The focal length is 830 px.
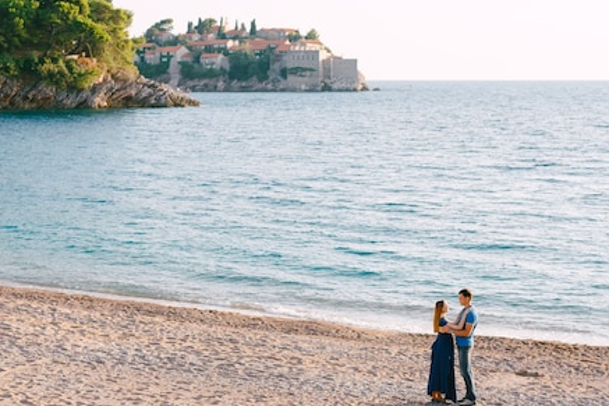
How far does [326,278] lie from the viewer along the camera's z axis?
24.8 meters

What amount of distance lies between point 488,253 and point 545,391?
14179mm

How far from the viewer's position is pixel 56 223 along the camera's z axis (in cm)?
3335

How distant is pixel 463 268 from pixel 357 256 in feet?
11.8

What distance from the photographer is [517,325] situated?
20.6 metres

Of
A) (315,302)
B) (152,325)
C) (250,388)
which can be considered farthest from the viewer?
(315,302)

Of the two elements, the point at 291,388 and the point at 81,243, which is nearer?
the point at 291,388

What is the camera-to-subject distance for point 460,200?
40.9 meters

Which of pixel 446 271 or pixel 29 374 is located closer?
pixel 29 374

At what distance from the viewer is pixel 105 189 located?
44.5m

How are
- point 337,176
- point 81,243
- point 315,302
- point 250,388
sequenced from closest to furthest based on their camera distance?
point 250,388, point 315,302, point 81,243, point 337,176

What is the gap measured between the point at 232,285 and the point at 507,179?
2958 cm

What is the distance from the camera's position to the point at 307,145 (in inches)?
2925

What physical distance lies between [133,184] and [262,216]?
44.2ft

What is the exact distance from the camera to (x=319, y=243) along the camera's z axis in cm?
2986

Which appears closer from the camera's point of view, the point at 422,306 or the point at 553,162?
the point at 422,306

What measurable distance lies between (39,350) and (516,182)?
3701 centimetres

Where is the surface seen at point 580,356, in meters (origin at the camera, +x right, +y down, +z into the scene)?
(5.79, 3.22, 17.49)

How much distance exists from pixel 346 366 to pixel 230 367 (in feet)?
7.33

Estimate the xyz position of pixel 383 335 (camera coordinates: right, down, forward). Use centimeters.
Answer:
(183, 305, 1912)

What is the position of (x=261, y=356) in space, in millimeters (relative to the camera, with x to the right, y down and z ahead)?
(-855, 3031, 16392)

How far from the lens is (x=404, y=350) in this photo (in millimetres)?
17499

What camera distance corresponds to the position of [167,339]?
57.1ft
